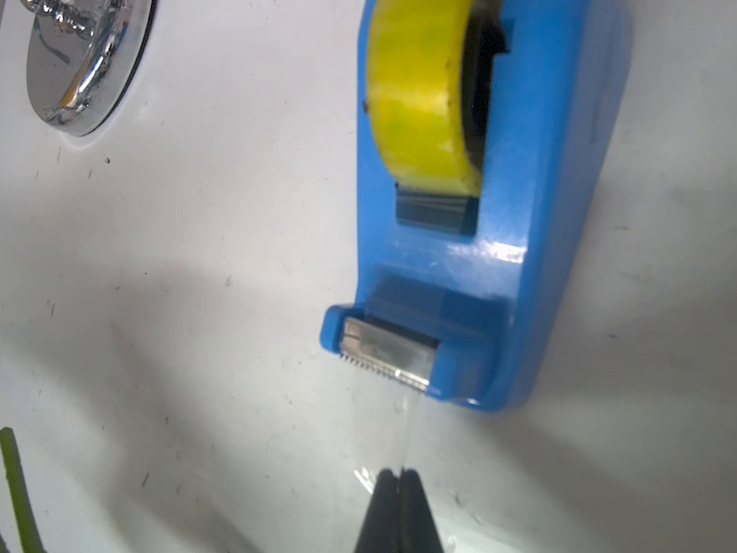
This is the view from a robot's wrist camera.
how much do i slide the jaws over and up or down so they're lined up on the blue plastic dispenser at pixel (534, 229)
Right 1.1 inches / up 2.3 inches
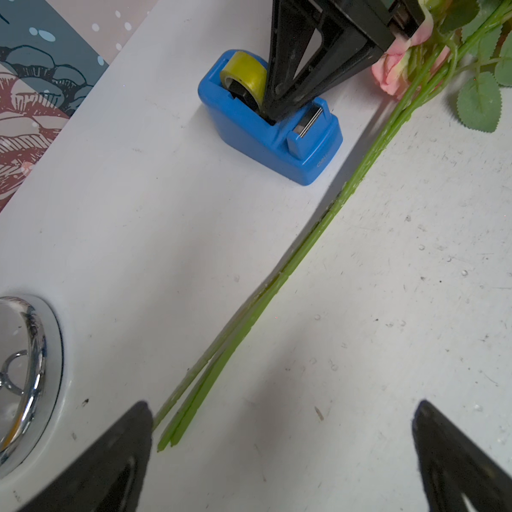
how much do i slide the jaws over and up or down so they're lined up on the blue plastic tape dispenser at pixel (248, 132)
Left 1.0 inches / up 2.5 inches
